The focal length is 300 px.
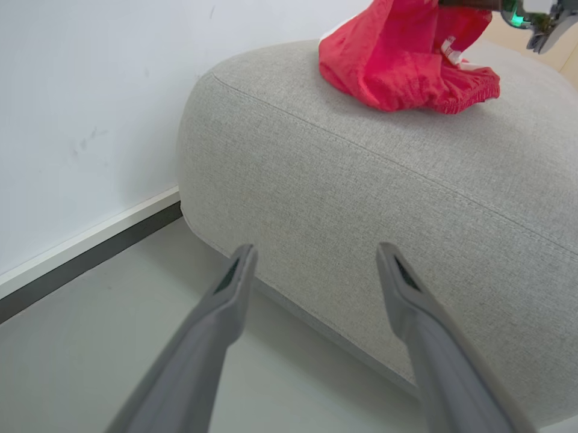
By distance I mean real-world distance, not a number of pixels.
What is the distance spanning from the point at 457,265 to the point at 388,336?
0.118 meters

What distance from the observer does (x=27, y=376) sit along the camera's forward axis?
35.8 cm

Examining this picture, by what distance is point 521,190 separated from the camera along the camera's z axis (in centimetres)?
23.1

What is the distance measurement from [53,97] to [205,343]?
1.334 feet

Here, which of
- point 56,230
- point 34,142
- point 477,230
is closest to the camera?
point 477,230

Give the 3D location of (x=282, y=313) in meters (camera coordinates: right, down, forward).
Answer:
(-0.011, 0.160, 0.480)

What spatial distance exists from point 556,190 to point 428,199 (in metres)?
0.110

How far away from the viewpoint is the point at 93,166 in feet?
1.388

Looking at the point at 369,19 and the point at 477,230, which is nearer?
the point at 477,230

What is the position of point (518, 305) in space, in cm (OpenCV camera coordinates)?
(18.5, 7.2, 21.7)

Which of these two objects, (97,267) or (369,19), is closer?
(369,19)

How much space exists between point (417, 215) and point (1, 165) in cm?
44.1

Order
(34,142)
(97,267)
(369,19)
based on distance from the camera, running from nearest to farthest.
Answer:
(369,19) → (34,142) → (97,267)

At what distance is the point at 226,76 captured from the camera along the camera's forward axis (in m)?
0.338

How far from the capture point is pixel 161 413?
0.175 feet

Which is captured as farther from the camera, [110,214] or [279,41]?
[279,41]

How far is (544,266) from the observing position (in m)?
0.209

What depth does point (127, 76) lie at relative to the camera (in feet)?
1.320

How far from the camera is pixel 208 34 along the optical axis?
0.472 meters

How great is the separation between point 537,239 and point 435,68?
0.167m

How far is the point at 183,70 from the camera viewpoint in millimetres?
469

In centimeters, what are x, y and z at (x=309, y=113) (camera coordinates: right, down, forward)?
(2.1, -10.2, 29.2)

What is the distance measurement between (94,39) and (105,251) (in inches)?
12.10
